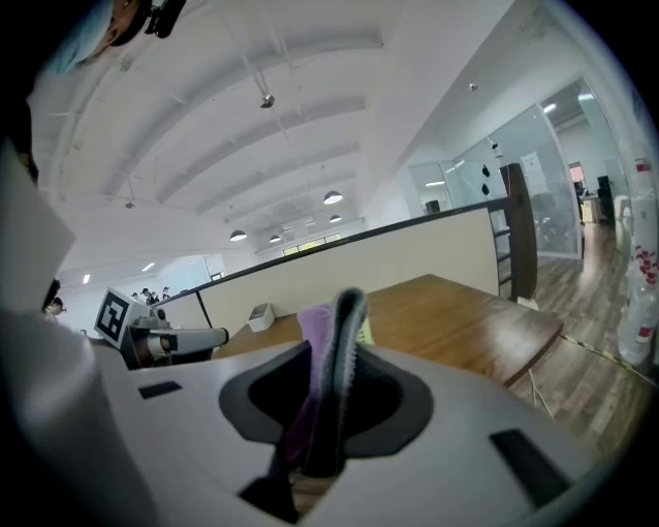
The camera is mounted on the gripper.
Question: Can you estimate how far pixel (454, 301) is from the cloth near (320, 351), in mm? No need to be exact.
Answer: 504 millimeters

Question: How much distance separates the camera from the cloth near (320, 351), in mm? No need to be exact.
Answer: About 83 millimeters.

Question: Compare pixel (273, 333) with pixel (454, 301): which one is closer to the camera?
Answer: Pixel (454, 301) is the nearer one.

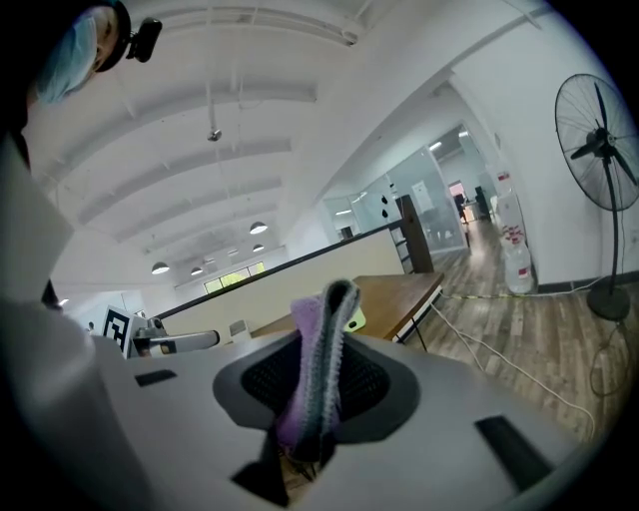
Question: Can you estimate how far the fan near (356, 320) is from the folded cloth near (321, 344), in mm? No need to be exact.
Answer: 416 millimeters

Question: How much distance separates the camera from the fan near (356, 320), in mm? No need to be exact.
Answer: About 448 millimeters.

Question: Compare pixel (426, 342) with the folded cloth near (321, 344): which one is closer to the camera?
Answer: The folded cloth near (321, 344) is the nearer one.

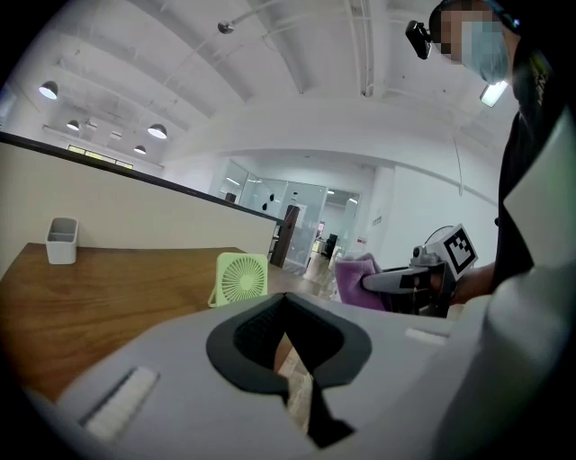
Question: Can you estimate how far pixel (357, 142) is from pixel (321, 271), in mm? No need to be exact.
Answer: 3259 millimeters

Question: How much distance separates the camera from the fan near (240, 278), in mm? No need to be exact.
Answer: About 275 millimeters.

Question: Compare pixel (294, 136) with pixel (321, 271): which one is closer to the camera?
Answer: Pixel (294, 136) is the nearer one.

